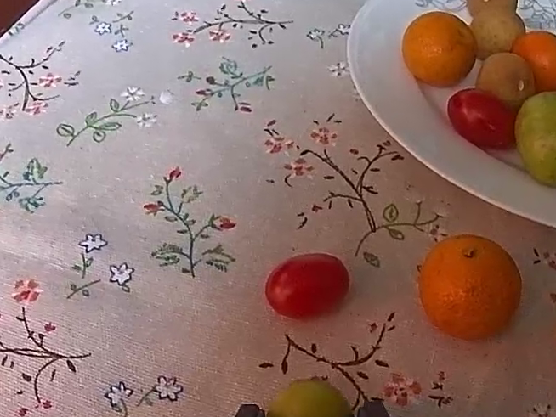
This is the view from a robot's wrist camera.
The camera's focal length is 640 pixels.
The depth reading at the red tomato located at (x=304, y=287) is 196 millimetres.
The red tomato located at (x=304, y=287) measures 27 millimetres across.
